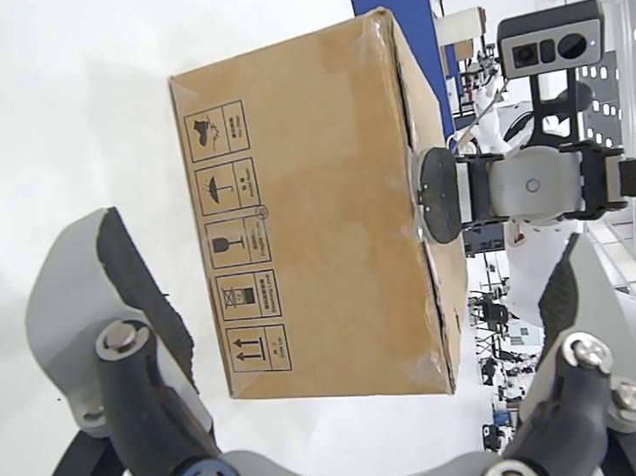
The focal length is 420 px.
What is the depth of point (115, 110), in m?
0.240
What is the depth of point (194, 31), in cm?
32.5
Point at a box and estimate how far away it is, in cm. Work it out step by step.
Pixel: (304, 137)
Endpoints: (294, 40), (359, 394)
Span in pixels = √((359 - 294)² + (394 - 40)²) = 360 px
Physical span ≈ 23.3 cm
Depth = focal length × physical span / span in pixels = 420 × 23.3 / 360 = 27.2 cm
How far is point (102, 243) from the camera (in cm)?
8.7
